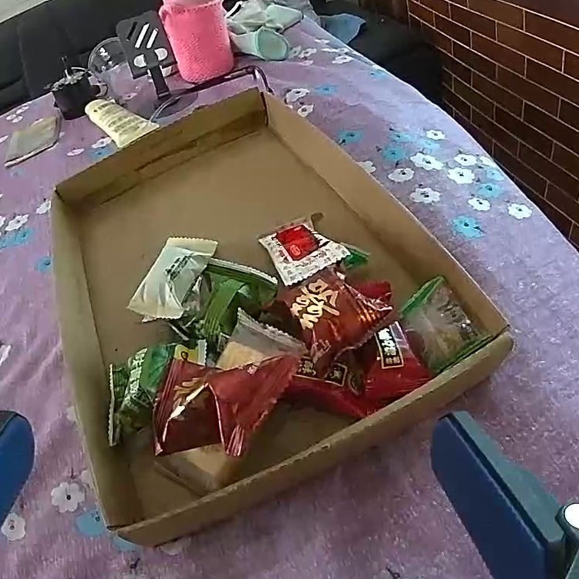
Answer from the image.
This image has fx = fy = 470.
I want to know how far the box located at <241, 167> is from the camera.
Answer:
0.387 m.
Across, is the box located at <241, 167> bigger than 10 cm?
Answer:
Yes.
